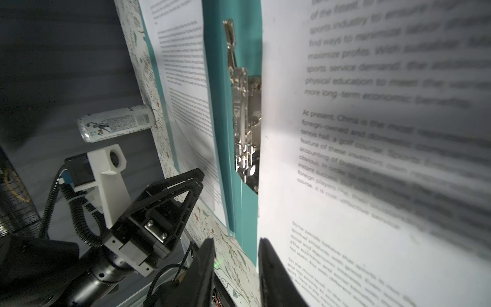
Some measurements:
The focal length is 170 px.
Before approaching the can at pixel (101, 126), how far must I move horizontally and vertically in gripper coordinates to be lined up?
left 286 mm; down 37 mm
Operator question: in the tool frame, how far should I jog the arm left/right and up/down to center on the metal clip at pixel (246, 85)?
right 8 mm; up 71 mm
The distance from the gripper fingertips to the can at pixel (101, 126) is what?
410 mm
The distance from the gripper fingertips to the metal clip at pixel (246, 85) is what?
92 mm
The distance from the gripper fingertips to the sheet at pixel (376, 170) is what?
80 mm
